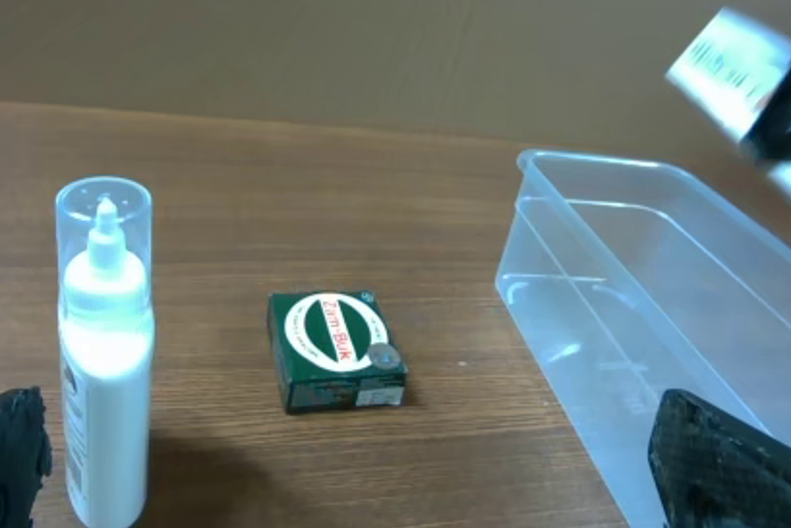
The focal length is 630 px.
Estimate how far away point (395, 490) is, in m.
0.285
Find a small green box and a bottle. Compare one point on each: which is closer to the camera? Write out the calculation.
Small green box: pixel (341, 368), depth ≈ 31.6 cm
Bottle: pixel (105, 207), depth ≈ 20.3 cm
Compare the depths: 20.3 < 31.6
Closer to the camera: bottle
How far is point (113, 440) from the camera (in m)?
0.217
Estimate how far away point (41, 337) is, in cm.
33.0
